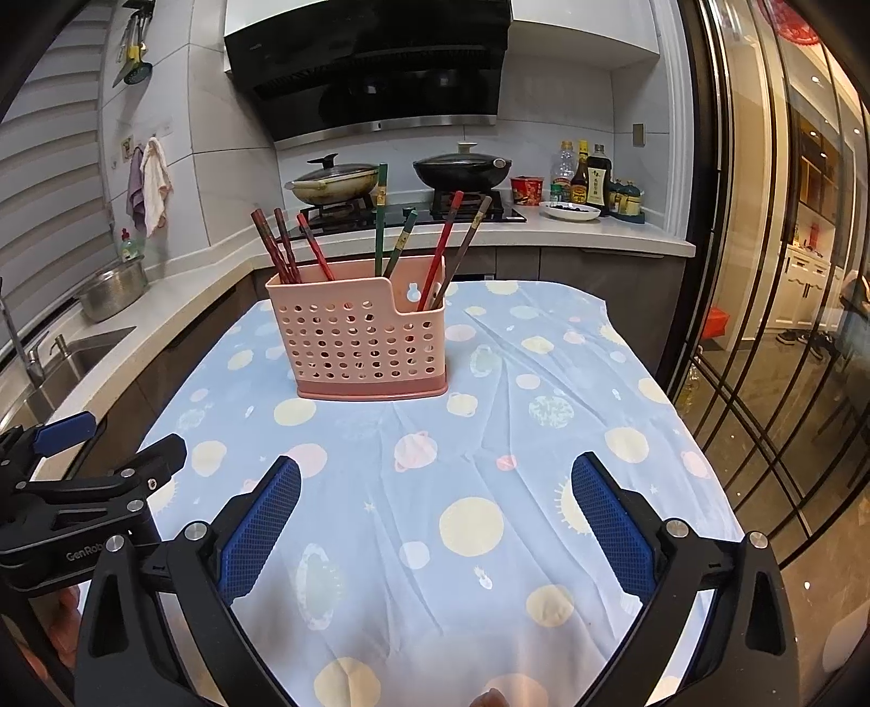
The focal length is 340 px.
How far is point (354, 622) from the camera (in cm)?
18.3
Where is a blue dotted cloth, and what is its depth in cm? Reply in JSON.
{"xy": [436, 565], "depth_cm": 22.2}
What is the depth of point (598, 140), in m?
1.083
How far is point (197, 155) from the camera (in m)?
0.640
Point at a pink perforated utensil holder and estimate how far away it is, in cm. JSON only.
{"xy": [354, 337], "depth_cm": 33.9}
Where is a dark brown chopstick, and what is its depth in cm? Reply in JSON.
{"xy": [482, 214], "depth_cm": 33.8}
